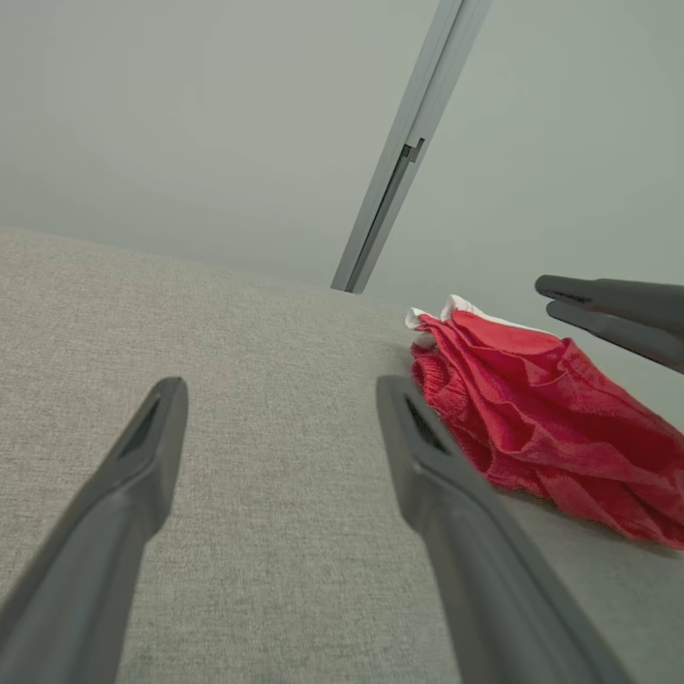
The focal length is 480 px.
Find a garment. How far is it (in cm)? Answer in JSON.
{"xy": [558, 435], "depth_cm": 25.3}
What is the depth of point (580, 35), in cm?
63.3
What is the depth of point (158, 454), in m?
0.083
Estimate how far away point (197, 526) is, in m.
0.198
